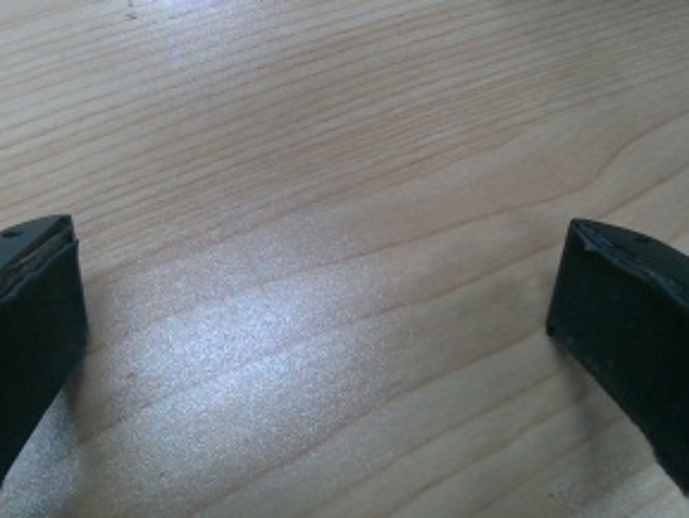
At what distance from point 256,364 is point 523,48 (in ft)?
0.335

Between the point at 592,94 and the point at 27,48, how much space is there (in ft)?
0.445

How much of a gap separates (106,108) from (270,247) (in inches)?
1.98

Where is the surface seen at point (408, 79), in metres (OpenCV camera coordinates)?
(0.015, -0.043, 0.125)

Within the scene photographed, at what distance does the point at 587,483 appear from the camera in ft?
0.310

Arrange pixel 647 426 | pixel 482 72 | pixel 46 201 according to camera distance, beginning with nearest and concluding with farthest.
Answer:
pixel 647 426, pixel 46 201, pixel 482 72

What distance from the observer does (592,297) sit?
86 mm

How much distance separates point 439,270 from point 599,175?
0.149 ft

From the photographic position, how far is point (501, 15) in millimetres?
138

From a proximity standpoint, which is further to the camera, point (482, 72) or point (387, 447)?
point (482, 72)

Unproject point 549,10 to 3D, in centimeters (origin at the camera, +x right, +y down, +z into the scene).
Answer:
(5.3, -6.5, 14.1)

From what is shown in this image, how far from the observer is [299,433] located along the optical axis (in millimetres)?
90

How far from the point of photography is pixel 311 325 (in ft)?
0.323

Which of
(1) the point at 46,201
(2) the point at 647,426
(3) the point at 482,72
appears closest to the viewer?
(2) the point at 647,426

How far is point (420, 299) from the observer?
10.4cm

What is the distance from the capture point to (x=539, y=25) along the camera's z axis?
0.138 meters

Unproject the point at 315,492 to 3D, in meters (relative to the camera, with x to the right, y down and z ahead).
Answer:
(-0.005, 0.039, 0.087)

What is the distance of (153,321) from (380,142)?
0.205 ft

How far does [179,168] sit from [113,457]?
0.192ft

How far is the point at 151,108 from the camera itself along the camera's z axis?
11.2cm

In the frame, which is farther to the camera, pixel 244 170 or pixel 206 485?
pixel 244 170

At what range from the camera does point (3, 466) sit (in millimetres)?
62

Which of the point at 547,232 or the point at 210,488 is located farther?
the point at 547,232
